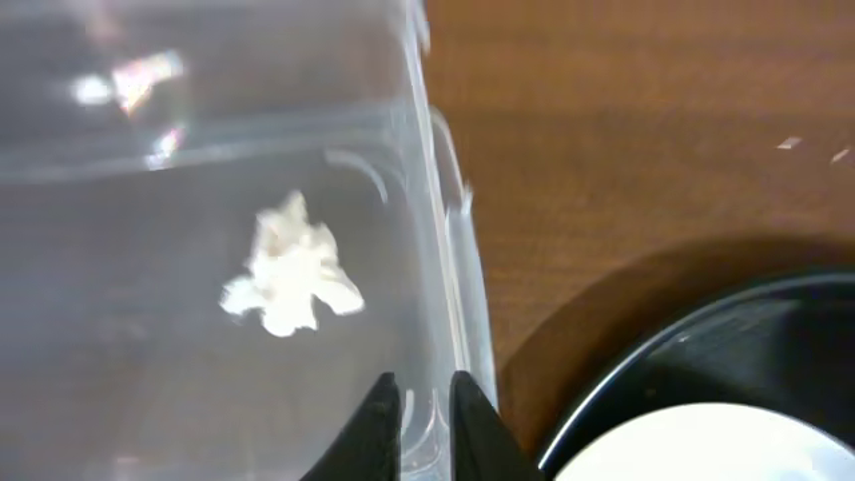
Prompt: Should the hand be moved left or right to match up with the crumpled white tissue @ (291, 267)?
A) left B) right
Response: A)

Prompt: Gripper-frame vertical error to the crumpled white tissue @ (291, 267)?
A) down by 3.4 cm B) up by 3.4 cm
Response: A)

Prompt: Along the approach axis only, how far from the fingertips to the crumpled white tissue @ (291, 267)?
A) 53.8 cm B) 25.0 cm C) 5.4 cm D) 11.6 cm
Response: D)

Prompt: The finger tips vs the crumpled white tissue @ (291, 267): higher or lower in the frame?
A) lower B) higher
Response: A)

